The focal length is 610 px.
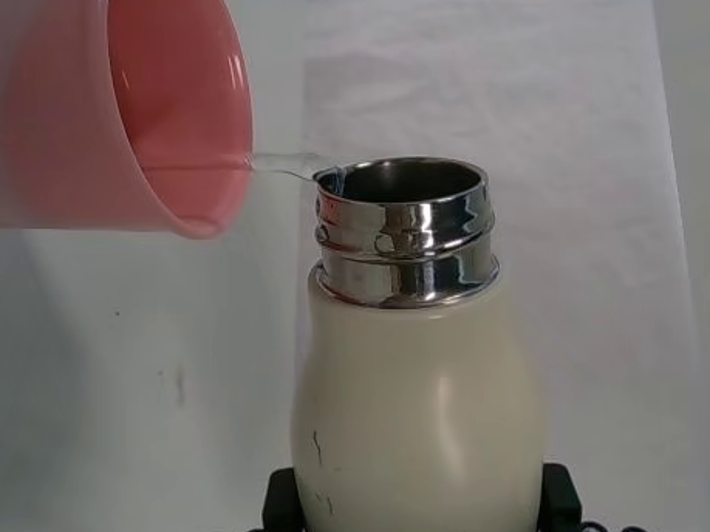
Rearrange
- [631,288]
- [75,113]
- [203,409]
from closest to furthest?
[75,113] < [203,409] < [631,288]

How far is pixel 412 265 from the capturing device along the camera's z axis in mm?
129

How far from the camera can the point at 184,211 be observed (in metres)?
0.157

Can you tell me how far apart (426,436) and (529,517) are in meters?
0.040

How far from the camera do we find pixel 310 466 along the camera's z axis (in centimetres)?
14.9

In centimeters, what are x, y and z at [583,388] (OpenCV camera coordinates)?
(18.0, 9.7, 46.7)

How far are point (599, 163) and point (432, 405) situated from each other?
0.444m

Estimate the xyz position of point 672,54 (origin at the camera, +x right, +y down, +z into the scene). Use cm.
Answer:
(43.2, -28.8, 80.7)

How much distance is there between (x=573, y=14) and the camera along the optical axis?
56.1cm

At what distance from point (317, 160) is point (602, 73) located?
268 mm

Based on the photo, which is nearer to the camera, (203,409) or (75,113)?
(75,113)

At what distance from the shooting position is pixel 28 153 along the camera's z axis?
0.124 metres

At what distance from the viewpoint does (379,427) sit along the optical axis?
138mm

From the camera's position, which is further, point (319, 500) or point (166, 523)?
point (166, 523)

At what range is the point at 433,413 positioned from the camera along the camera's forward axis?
13.5 cm

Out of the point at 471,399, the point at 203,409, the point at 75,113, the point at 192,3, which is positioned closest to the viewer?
the point at 75,113

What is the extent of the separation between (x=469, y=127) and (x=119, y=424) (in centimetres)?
40.7

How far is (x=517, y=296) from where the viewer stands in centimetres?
49.9

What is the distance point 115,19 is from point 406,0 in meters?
0.499

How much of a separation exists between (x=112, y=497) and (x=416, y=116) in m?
0.424

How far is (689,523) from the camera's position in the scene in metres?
0.425

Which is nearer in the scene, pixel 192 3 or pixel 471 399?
pixel 471 399

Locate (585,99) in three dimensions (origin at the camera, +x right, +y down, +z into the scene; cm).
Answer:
(20.6, -14.9, 53.5)
